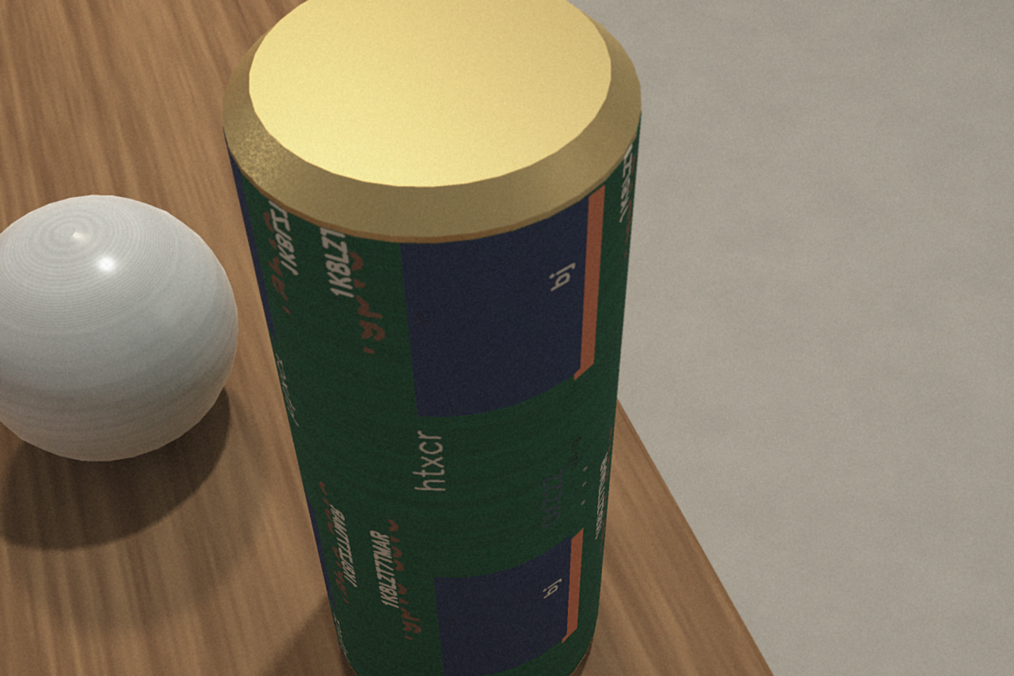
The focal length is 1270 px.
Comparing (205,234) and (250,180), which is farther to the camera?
(205,234)

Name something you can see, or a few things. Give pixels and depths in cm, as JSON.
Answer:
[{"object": "can", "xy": [445, 313], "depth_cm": 15.3}]

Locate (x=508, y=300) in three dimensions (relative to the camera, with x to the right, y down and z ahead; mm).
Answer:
(0, -5, 154)

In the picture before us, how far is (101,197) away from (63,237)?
1.8cm

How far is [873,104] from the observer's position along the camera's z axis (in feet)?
4.357

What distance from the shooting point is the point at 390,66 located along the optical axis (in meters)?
0.158

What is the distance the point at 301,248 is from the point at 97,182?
217 mm

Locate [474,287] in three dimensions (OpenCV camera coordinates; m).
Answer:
(-0.004, -0.006, 0.150)

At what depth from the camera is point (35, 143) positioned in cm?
35.8

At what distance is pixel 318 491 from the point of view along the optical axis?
0.649 feet

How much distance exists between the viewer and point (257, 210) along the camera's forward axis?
0.154 m

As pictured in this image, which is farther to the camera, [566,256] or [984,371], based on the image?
[984,371]

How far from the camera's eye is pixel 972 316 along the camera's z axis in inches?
44.34

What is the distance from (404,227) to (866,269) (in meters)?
1.080

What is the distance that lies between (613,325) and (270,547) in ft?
0.397

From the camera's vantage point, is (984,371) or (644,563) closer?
(644,563)

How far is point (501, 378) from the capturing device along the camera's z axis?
0.164 m

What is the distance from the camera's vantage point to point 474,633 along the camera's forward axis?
0.212 metres
